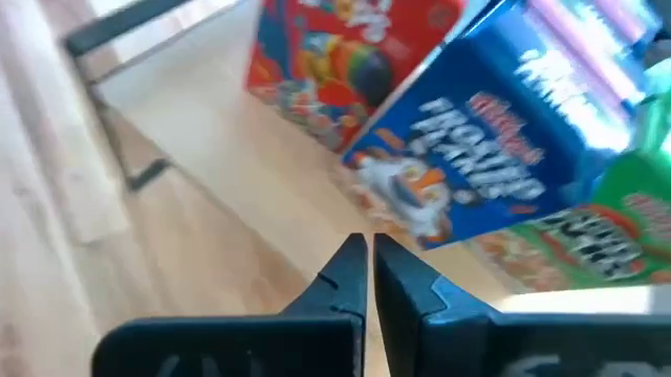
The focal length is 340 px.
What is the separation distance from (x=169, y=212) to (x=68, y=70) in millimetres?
163

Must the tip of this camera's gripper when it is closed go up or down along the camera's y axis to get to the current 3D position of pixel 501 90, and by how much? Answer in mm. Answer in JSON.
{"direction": "up", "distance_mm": 51}

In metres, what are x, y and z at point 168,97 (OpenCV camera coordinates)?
(-0.096, -0.051, 0.189)

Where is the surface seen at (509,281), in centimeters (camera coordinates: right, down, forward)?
(11.4, 6.3, 23.0)

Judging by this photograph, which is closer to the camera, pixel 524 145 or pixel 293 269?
pixel 524 145

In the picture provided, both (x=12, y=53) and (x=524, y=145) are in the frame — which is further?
(x=12, y=53)

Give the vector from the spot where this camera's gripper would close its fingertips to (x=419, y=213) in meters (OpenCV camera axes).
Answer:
(0.030, -0.006, 0.067)

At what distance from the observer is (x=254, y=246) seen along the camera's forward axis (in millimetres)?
326

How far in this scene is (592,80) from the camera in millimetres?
122

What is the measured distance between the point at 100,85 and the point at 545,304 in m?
0.317

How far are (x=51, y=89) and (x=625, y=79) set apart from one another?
1.343 ft

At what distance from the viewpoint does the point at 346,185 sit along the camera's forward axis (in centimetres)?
20.5

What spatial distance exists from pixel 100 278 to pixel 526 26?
1.066 ft

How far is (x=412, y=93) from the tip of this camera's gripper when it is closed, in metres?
0.063

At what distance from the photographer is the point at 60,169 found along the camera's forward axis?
0.932ft

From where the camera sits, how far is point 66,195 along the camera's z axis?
0.280 metres

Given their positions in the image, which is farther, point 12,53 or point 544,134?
point 12,53

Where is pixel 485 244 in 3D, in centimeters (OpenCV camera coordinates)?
(9.5, 3.6, 22.1)

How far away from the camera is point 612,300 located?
27.6 centimetres

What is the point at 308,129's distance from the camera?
0.210m

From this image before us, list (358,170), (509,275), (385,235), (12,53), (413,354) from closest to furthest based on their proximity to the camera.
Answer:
(413,354)
(385,235)
(358,170)
(509,275)
(12,53)

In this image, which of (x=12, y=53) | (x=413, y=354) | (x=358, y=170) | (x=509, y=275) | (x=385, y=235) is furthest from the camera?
(x=12, y=53)

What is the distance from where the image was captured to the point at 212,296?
297 millimetres

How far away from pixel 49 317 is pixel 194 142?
19.2 cm

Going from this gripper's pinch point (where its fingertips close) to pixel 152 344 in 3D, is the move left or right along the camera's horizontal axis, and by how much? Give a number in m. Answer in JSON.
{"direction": "left", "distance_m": 0.030}

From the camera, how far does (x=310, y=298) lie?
64 mm

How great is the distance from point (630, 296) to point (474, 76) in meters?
0.289
